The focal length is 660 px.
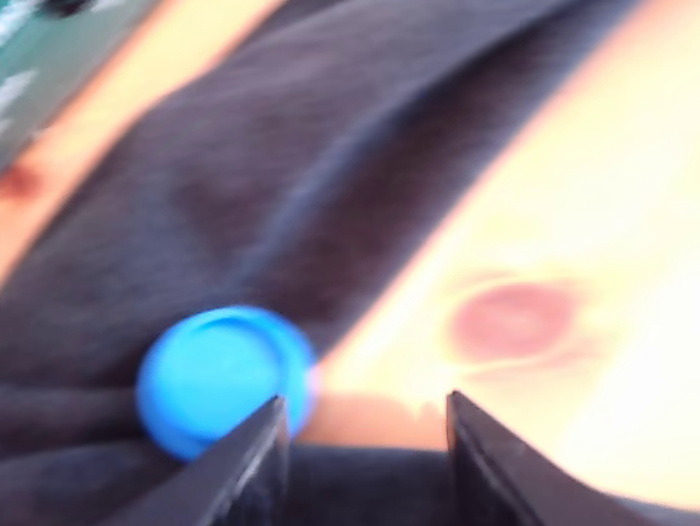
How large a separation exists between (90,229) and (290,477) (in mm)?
66

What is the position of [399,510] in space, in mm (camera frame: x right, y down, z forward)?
(10, 49, 131)

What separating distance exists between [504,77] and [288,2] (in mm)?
64

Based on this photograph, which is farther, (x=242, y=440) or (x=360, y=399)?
(x=360, y=399)

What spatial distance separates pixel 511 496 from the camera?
9.1 cm

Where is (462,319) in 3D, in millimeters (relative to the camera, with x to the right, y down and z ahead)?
(27, 14, 161)

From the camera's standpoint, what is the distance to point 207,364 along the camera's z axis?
138 millimetres

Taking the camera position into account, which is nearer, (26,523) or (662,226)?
(26,523)

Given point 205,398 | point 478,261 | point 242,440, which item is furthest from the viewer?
point 478,261

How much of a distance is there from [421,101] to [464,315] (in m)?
0.06

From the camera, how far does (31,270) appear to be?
0.14 meters

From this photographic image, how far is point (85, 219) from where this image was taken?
13.7 centimetres

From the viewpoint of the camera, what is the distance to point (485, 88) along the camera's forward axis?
164mm

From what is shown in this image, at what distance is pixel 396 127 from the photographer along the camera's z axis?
0.16 metres

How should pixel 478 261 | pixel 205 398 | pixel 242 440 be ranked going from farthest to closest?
pixel 478 261 → pixel 205 398 → pixel 242 440

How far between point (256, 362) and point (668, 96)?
4.85 inches

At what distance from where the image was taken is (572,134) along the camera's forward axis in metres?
0.17

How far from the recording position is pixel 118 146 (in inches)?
5.61

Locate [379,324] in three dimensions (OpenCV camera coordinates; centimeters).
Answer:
(0.7, 1.5, 16.2)

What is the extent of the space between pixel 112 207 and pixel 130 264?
0.01 meters

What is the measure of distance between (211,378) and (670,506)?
4.02 inches

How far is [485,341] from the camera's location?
15.9 cm
